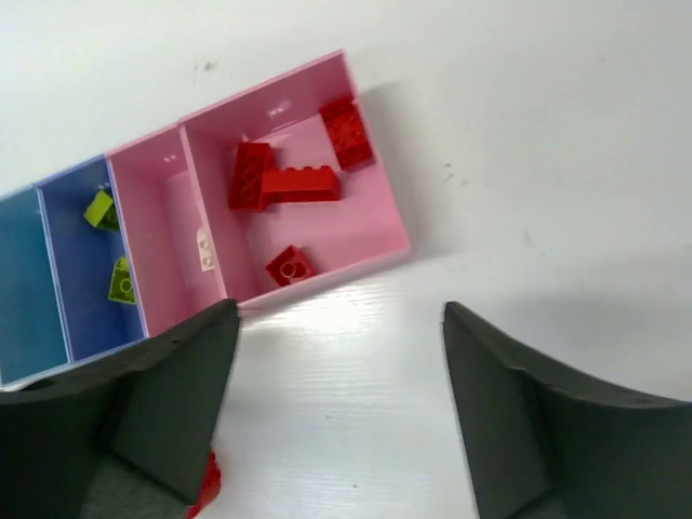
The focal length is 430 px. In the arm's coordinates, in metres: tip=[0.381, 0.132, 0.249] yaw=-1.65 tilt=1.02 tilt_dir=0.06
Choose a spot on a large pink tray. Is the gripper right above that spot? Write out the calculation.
Large pink tray: at (381, 205)
Where the gripper would land: (409, 313)
Offset right in the image ≈ -0.024 m
Offset up in the image ≈ 0.096 m
Image right, in the arm's axes = (cos(yaw), sin(yaw)) = (cos(-1.65), sin(-1.65)) = (-0.079, -0.997)
Image up, in the arm's axes = (-sin(yaw), cos(yaw)) = (0.997, -0.079)
Move = offset right * image right + offset up * image up = -0.024 * (-0.079, -0.997) + 0.096 * (0.997, -0.079) = (0.098, 0.016) m
Target = tip + move = (0.381, 0.132) + (0.098, 0.016) = (0.479, 0.148) m
Distance to move = sqrt(0.098^2 + 0.016^2) = 0.099 m
Lined up (within 0.02 m)? 0.099 >= 0.02, so no
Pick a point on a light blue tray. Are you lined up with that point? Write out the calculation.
Light blue tray: at (27, 292)
Where the gripper would land: (409, 313)
Offset right in the image ≈ -0.369 m
Offset up in the image ≈ 0.020 m
Image right, in the arm's axes = (cos(yaw), sin(yaw)) = (cos(-1.65), sin(-1.65)) = (-0.079, -0.997)
Image up, in the arm's axes = (-sin(yaw), cos(yaw)) = (0.997, -0.079)
Move = offset right * image right + offset up * image up = -0.369 * (-0.079, -0.997) + 0.020 * (0.997, -0.079) = (0.049, 0.366) m
Target = tip + move = (0.381, 0.132) + (0.049, 0.366) = (0.430, 0.498) m
Distance to move = sqrt(0.049^2 + 0.366^2) = 0.369 m
Lined up (within 0.02 m)? 0.369 >= 0.02, so no
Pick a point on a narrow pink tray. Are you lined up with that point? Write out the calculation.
Narrow pink tray: at (162, 189)
Where the gripper would land: (409, 313)
Offset right in the image ≈ -0.245 m
Offset up in the image ≈ 0.123 m
Image right, in the arm's axes = (cos(yaw), sin(yaw)) = (cos(-1.65), sin(-1.65)) = (-0.079, -0.997)
Image up, in the arm's axes = (-sin(yaw), cos(yaw)) = (0.997, -0.079)
Move = offset right * image right + offset up * image up = -0.245 * (-0.079, -0.997) + 0.123 * (0.997, -0.079) = (0.142, 0.235) m
Target = tip + move = (0.381, 0.132) + (0.142, 0.235) = (0.523, 0.367) m
Distance to move = sqrt(0.142^2 + 0.235^2) = 0.275 m
Lined up (within 0.02 m)? 0.275 >= 0.02, so no
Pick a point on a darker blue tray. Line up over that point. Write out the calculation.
Darker blue tray: at (71, 222)
Where the gripper would land: (409, 313)
Offset right in the image ≈ -0.311 m
Offset up in the image ≈ 0.085 m
Image right, in the arm's axes = (cos(yaw), sin(yaw)) = (cos(-1.65), sin(-1.65)) = (-0.079, -0.997)
Image up, in the arm's axes = (-sin(yaw), cos(yaw)) = (0.997, -0.079)
Move = offset right * image right + offset up * image up = -0.311 * (-0.079, -0.997) + 0.085 * (0.997, -0.079) = (0.109, 0.303) m
Target = tip + move = (0.381, 0.132) + (0.109, 0.303) = (0.490, 0.435) m
Distance to move = sqrt(0.109^2 + 0.303^2) = 0.322 m
Lined up to begin with (within 0.02 m)? 0.322 >= 0.02, so no
